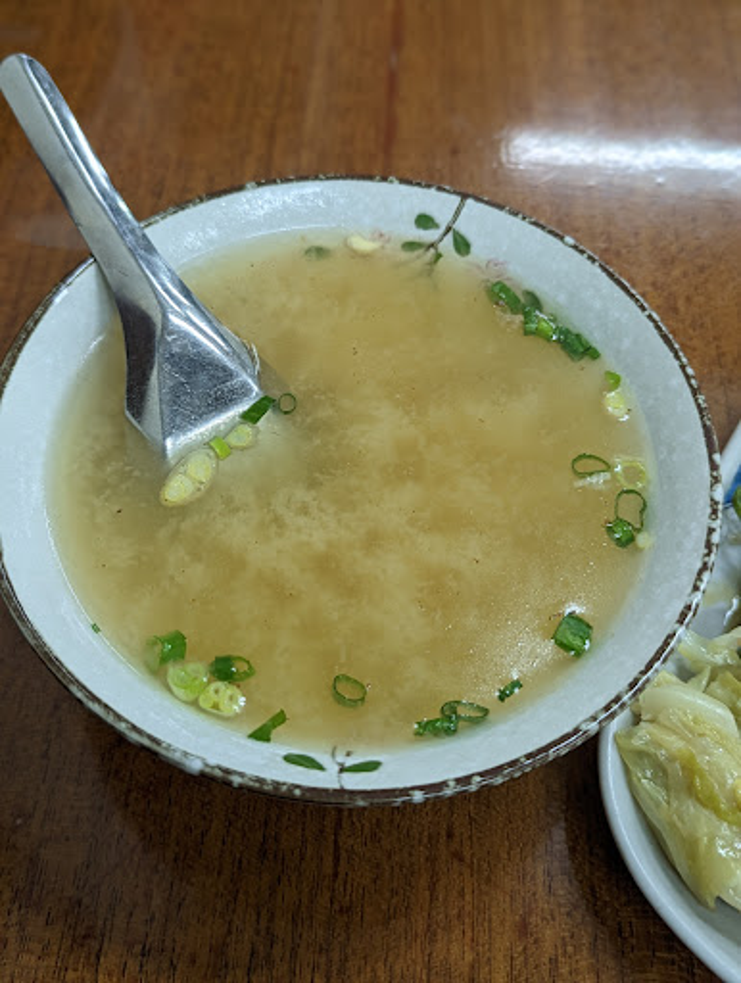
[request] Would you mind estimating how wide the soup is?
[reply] 5.1 inches
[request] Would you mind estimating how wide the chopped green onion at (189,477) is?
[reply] 0.3 inches
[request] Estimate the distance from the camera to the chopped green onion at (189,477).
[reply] 12.3 inches
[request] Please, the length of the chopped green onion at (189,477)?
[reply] 0.6 inches
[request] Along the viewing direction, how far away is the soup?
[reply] 12.3 inches
